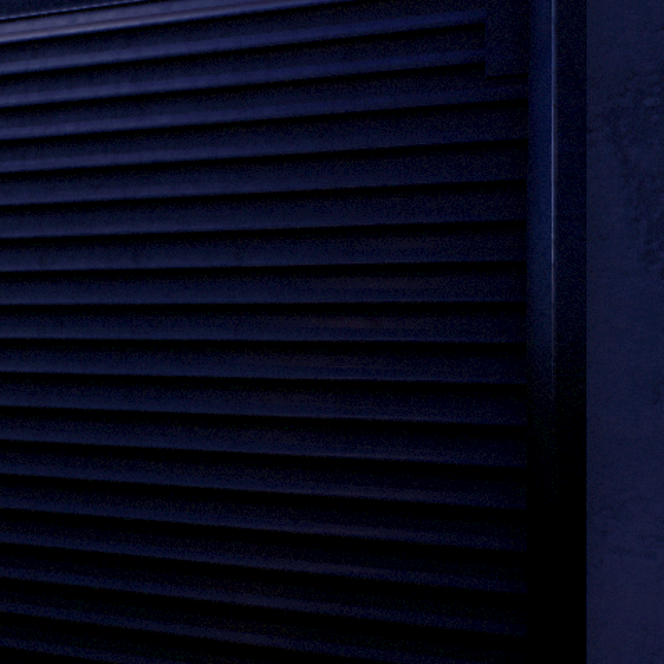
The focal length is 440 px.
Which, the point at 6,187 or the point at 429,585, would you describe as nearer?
the point at 429,585

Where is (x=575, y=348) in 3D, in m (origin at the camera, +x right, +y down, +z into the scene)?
(0.62, 0.04, 1.08)

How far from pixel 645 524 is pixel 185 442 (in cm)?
148

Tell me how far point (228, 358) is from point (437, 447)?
816 millimetres

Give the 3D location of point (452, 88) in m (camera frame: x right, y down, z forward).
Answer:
(0.42, -0.84, 1.51)

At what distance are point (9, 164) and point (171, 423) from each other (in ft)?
4.19

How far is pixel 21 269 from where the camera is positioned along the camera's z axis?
1.90 meters

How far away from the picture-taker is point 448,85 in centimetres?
152

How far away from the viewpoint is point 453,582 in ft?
4.71

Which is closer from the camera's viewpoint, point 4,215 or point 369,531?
point 369,531

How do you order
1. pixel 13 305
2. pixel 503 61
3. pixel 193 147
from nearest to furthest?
pixel 503 61 < pixel 193 147 < pixel 13 305

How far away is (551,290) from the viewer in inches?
43.7

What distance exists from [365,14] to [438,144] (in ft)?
1.82

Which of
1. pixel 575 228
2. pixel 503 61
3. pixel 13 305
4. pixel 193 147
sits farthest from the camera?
pixel 13 305

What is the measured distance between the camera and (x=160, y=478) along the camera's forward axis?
1.71 m

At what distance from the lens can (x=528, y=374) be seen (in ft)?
4.52

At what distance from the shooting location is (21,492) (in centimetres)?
185

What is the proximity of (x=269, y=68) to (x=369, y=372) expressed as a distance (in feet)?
3.86

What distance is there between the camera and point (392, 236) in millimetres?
1538

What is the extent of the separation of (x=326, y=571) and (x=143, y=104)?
1879mm

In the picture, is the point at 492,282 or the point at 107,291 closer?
the point at 492,282

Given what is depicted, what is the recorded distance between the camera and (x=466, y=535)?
4.70ft

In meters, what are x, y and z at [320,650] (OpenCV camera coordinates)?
(-0.03, 1.12, 1.53)
